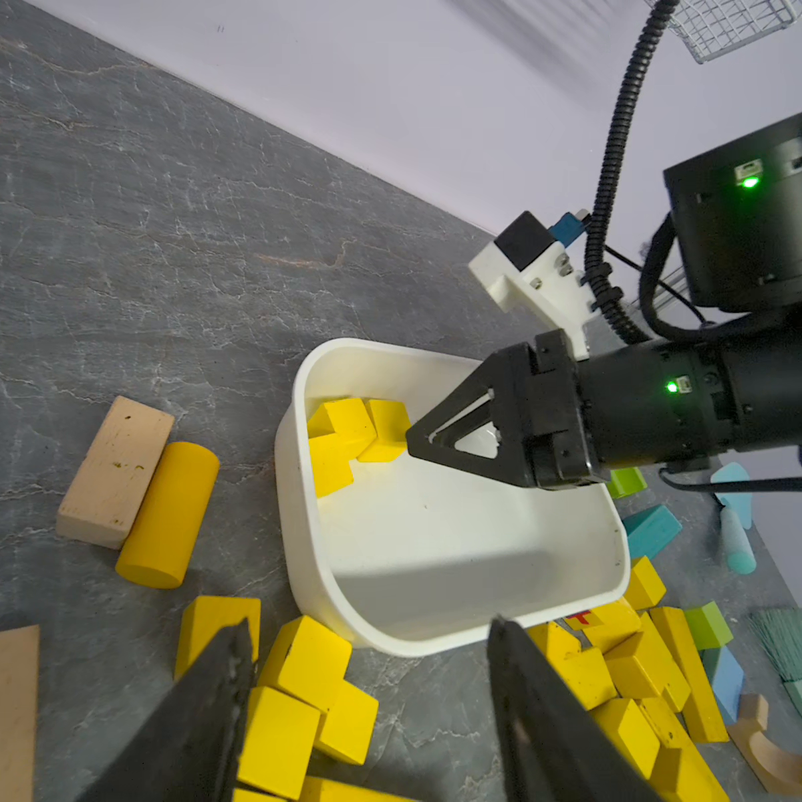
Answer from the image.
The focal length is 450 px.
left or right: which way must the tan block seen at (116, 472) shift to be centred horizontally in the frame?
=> right
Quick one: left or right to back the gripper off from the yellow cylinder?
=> right
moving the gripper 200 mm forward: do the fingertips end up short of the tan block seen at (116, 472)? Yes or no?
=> no
